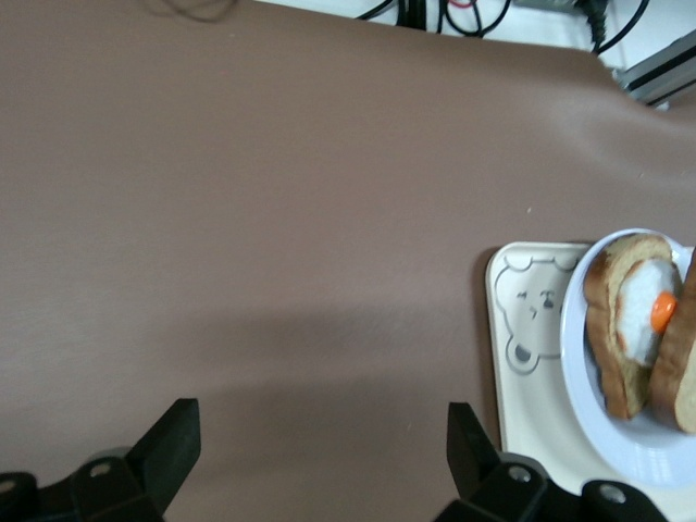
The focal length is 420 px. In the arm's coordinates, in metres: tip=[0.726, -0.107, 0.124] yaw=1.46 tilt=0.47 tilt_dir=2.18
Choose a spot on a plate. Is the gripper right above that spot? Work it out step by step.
Plate: pixel (614, 445)
Spot straight below the gripper: (268, 397)
Error right in the picture: about 0.286 m
Error up in the picture: about -0.050 m
Picture right, in the arm's axes = (cos(yaw), sin(yaw)) = (cos(1.46), sin(1.46)) = (0.111, 0.994)
Picture up, in the arm's axes = (-sin(yaw), cos(yaw)) = (-0.994, 0.111)
Move = error right * picture right + error up * picture up = 0.286 * (0.111, 0.994) + (-0.050) * (-0.994, 0.111) = (0.081, 0.279) m
Goal = tip + move = (0.726, -0.107) + (0.081, 0.279) = (0.807, 0.172) m
Distance to move = sqrt(0.081^2 + 0.279^2) = 0.291 m
Lined up (within 0.02 m)? 0.291 >= 0.02, so no
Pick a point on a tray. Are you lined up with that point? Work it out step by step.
Tray: pixel (521, 315)
Spot straight below the gripper: (268, 397)
Error right in the picture: about 0.219 m
Error up in the picture: about 0.059 m
Picture right, in the arm's axes = (cos(yaw), sin(yaw)) = (cos(1.46), sin(1.46)) = (0.111, 0.994)
Picture up, in the arm's axes = (-sin(yaw), cos(yaw)) = (-0.994, 0.111)
Move = error right * picture right + error up * picture up = 0.219 * (0.111, 0.994) + 0.059 * (-0.994, 0.111) = (-0.034, 0.224) m
Goal = tip + move = (0.726, -0.107) + (-0.034, 0.224) = (0.692, 0.117) m
Distance to move = sqrt((-0.034)^2 + 0.224^2) = 0.227 m
Lined up (within 0.02 m)? 0.227 >= 0.02, so no
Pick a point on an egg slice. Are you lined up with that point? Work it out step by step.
Egg slice: pixel (619, 326)
Spot straight below the gripper: (268, 397)
Error right in the picture: about 0.279 m
Error up in the picture: about 0.047 m
Picture right, in the arm's axes = (cos(yaw), sin(yaw)) = (cos(1.46), sin(1.46)) = (0.111, 0.994)
Picture up, in the arm's axes = (-sin(yaw), cos(yaw)) = (-0.994, 0.111)
Move = error right * picture right + error up * picture up = 0.279 * (0.111, 0.994) + 0.047 * (-0.994, 0.111) = (-0.016, 0.283) m
Goal = tip + move = (0.726, -0.107) + (-0.016, 0.283) = (0.710, 0.176) m
Distance to move = sqrt((-0.016)^2 + 0.283^2) = 0.283 m
Lined up (within 0.02 m)? 0.283 >= 0.02, so no
